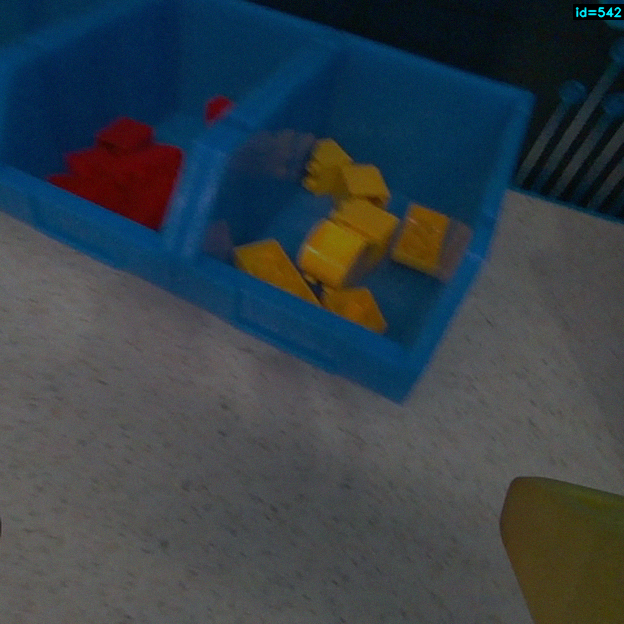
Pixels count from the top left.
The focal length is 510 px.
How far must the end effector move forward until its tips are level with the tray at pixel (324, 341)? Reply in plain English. The forward distance from the fingertips along the gripper's axis to the tray at pixel (324, 341) is 18.2cm.
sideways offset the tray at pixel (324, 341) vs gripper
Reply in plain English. I need to move sideways to line up with the tray at pixel (324, 341), and the move is 4.4cm to the right.
